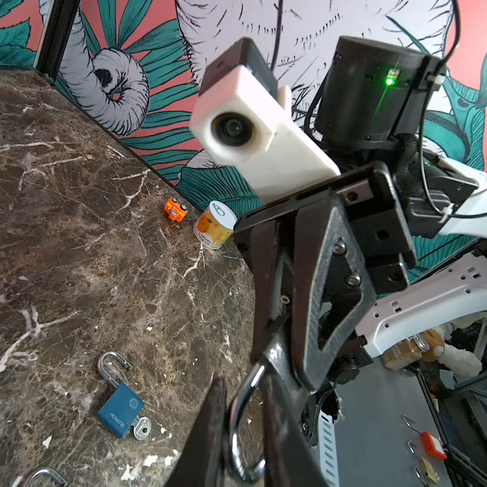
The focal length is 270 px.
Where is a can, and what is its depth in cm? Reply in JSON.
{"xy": [214, 227], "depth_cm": 55.1}
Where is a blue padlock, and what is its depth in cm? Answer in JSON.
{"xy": [119, 413], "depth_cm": 28.1}
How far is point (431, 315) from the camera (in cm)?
37.2
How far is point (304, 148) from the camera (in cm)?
14.6
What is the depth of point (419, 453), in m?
0.59
